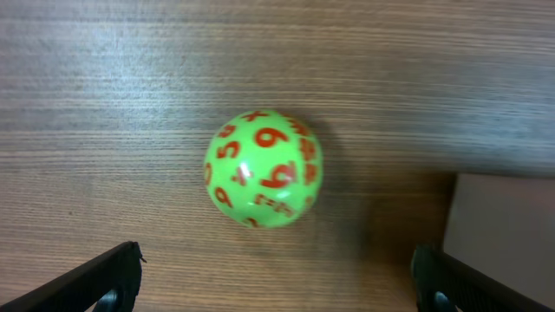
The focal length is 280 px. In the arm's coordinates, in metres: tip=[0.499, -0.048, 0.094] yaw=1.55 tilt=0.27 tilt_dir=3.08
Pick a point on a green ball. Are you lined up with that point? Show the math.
Green ball: pixel (264, 157)
Going straight down, the gripper lands at: (275, 211)
Error right in the image ≈ -0.005 m
Error up in the image ≈ 0.027 m
Image right, in the arm's axes = (cos(yaw), sin(yaw)) = (cos(1.55), sin(1.55)) = (0.021, 1.000)
Image up, in the arm's axes = (-sin(yaw), cos(yaw)) = (-1.000, 0.021)
Move = error right · image right + error up · image up = -0.005 · (0.021, 1.000) + 0.027 · (-1.000, 0.021) = (-0.027, -0.004) m
Goal = tip + move = (0.499, -0.048) + (-0.027, -0.004) = (0.472, -0.052) m
Distance to move = √((-0.027)² + (-0.004)²) = 0.027 m
Lined up (within 0.02 m)? 0.027 ≥ 0.02, so no
